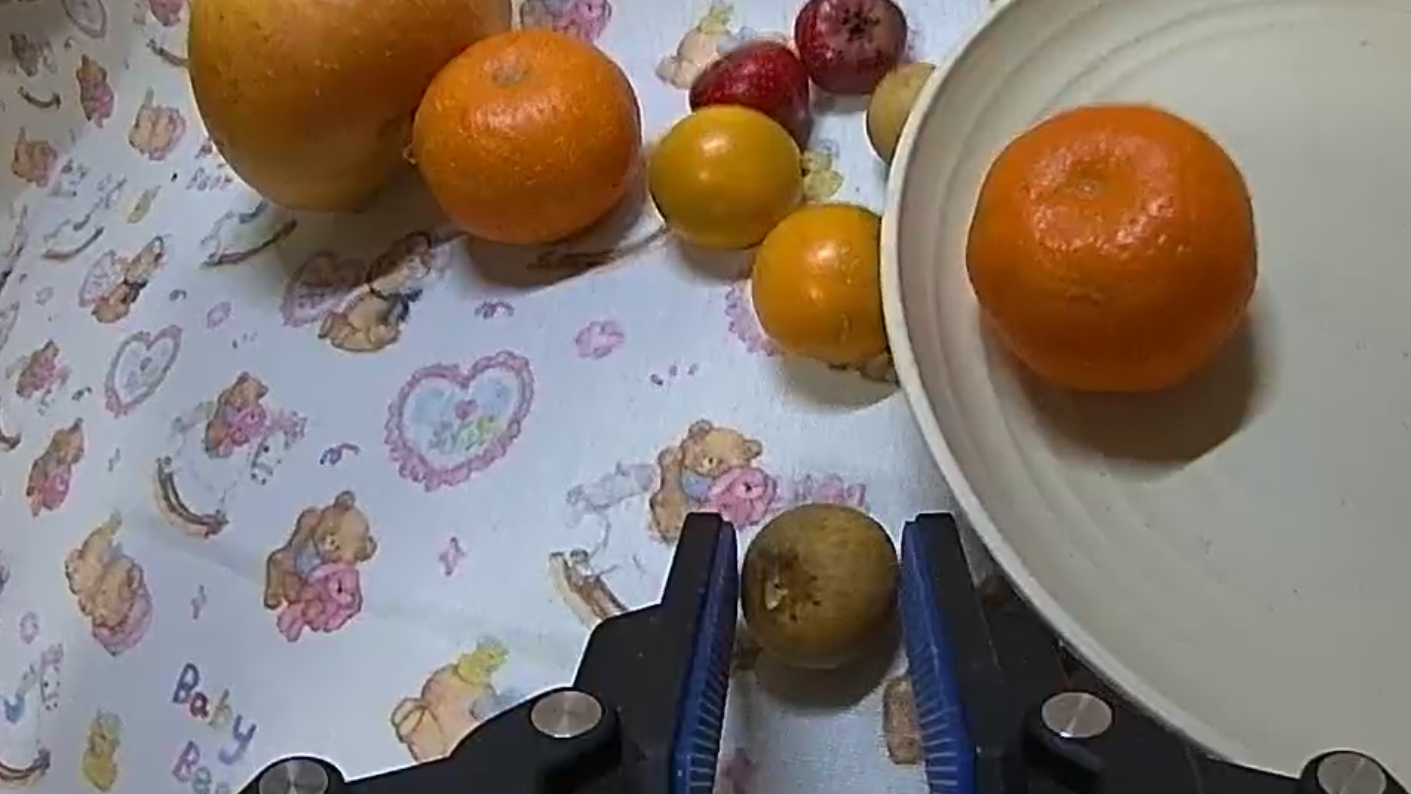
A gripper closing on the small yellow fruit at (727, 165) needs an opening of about 1.2 inches.
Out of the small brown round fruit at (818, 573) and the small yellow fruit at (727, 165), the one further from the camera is the small yellow fruit.
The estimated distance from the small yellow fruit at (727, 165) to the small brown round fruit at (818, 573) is 3.4 inches.
